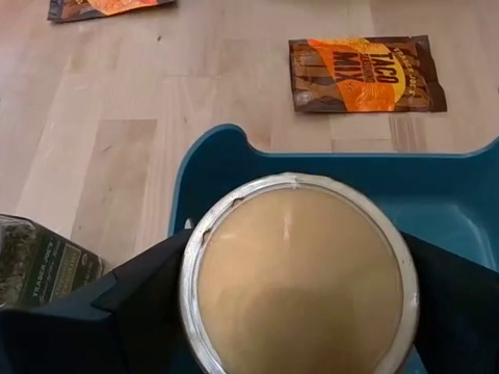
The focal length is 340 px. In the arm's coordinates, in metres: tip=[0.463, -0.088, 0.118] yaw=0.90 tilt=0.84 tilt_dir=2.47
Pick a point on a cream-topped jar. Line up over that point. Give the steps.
Cream-topped jar: pixel (297, 276)
Where the gripper would land: (287, 248)
Gap right in the picture ≈ 0.000 m
Gap up in the picture ≈ -0.016 m
Picture right, in the arm's axes = (cos(yaw), sin(yaw)) = (cos(0.90), sin(0.90)) = (0.622, 0.783)
Picture up, in the arm's axes = (-sin(yaw), cos(yaw)) = (-0.783, 0.622)
Move = gap right · picture right + gap up · picture up = 0.000 · (0.622, 0.783) + (-0.016) · (-0.783, 0.622) = (0.013, -0.010) m
Target = tip + move = (0.463, -0.088) + (0.013, -0.010) = (0.476, -0.098) m
Distance to move = √(0.013² + (-0.010)²) = 0.016 m
Lined up already (within 0.02 m)? 0.016 < 0.02, so yes
